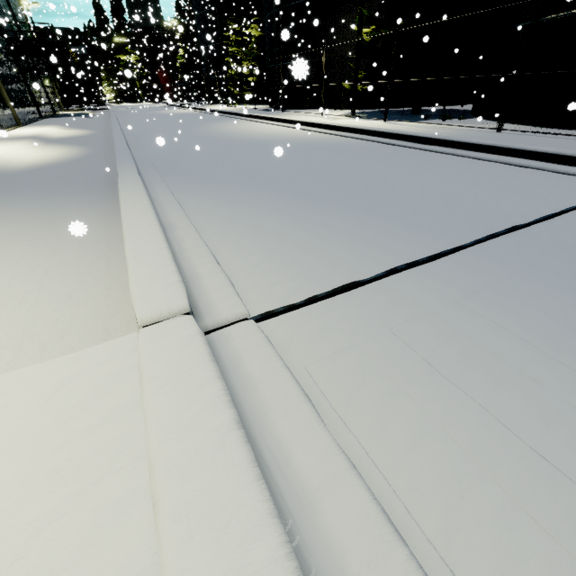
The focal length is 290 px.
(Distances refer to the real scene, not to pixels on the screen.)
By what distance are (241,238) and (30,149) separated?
12.2 meters

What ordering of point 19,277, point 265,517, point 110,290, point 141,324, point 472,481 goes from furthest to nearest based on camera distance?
point 19,277, point 110,290, point 141,324, point 472,481, point 265,517

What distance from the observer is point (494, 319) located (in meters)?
2.11

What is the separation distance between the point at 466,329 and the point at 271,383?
143 centimetres

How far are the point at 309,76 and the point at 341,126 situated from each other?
13.5 meters

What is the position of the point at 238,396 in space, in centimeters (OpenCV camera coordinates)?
(-27, 59, 157)

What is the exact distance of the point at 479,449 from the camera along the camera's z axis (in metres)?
1.38

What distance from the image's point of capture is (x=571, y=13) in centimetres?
857

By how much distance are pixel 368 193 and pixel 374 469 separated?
14.0 feet

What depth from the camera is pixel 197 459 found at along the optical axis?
3.59 ft

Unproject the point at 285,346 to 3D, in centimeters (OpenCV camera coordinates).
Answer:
(-2, 41, 198)

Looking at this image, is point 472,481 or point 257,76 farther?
point 257,76

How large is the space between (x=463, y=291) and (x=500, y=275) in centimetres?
48

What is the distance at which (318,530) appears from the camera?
1.08 metres

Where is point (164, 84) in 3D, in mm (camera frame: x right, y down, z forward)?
(-26063, -42933, 60656)

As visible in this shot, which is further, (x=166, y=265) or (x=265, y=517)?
(x=166, y=265)

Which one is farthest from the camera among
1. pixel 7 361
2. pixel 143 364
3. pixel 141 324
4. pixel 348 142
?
pixel 348 142

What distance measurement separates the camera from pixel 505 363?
179 centimetres

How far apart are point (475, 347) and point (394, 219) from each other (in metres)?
2.28

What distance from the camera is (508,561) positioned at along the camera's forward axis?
1045mm

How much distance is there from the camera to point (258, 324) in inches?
85.0

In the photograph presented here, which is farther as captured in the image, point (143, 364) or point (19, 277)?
point (19, 277)

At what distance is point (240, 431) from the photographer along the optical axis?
1.21m
